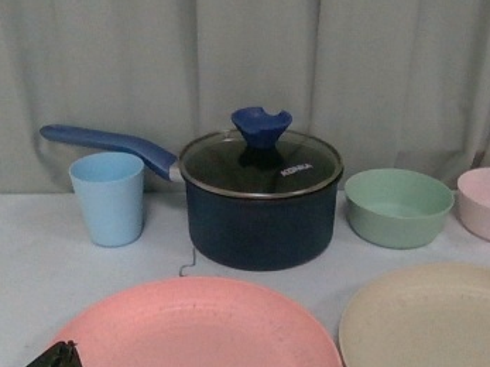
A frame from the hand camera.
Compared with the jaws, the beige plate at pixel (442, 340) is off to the right.
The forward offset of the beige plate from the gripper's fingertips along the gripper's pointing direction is 11.3 in.
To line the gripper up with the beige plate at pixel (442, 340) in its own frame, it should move 6.2 in to the right and 9.9 in down.
